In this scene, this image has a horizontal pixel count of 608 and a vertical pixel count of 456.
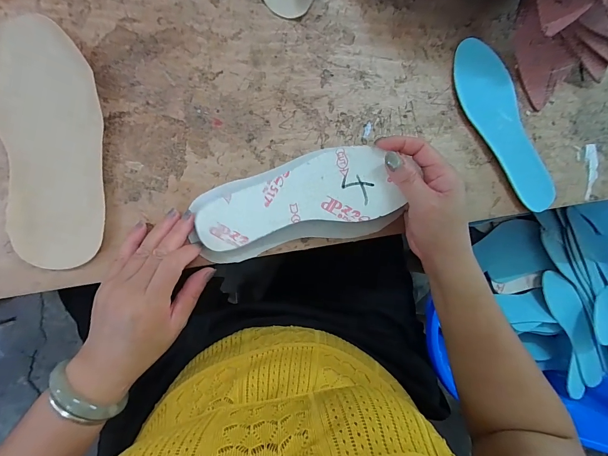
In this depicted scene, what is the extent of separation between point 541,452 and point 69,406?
42.0 centimetres

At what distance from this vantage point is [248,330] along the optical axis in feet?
1.21

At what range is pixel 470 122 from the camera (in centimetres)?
37.2

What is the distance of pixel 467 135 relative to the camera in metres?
0.37

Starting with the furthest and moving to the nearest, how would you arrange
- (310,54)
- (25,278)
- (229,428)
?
(310,54), (25,278), (229,428)

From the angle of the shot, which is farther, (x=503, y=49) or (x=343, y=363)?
(x=503, y=49)

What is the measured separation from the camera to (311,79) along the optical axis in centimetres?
34.8

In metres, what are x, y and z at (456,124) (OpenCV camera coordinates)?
(0.183, -0.124, 0.373)

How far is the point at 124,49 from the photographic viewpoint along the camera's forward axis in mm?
319

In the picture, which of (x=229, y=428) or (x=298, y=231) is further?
(x=298, y=231)

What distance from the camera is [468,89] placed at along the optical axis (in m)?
0.37

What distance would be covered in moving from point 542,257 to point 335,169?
0.51m

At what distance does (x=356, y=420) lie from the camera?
21.2cm

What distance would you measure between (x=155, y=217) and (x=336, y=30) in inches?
11.37

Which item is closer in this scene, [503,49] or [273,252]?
[273,252]

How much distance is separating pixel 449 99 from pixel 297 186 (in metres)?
0.22

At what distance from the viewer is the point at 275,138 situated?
0.34m

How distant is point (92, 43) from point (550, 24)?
479 mm

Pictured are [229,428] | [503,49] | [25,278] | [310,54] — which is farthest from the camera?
[503,49]

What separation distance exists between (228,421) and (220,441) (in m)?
0.02

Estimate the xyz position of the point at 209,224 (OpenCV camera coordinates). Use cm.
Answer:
(-9.2, -0.4, 30.4)

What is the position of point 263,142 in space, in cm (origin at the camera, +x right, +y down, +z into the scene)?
(-4.4, -9.2, 33.4)

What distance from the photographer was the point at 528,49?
38.0cm
